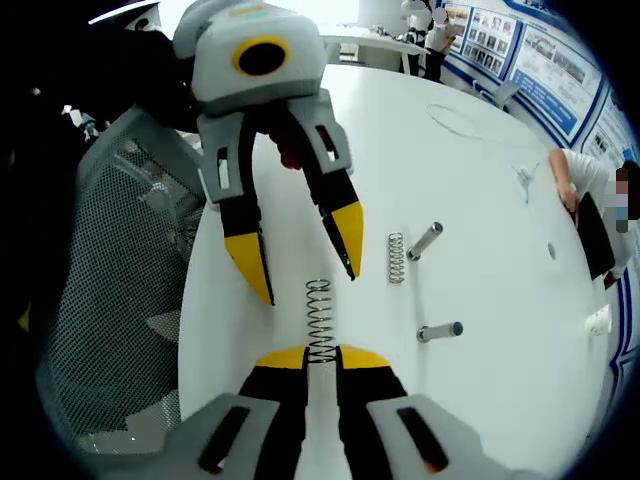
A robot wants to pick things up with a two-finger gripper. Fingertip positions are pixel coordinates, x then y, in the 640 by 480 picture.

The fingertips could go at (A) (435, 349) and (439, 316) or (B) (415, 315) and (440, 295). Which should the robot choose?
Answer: A

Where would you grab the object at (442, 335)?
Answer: [[424, 344], [450, 322]]

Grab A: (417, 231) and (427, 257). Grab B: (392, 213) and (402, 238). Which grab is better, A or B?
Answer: A

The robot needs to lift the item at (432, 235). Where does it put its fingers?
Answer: [[417, 233], [430, 254]]

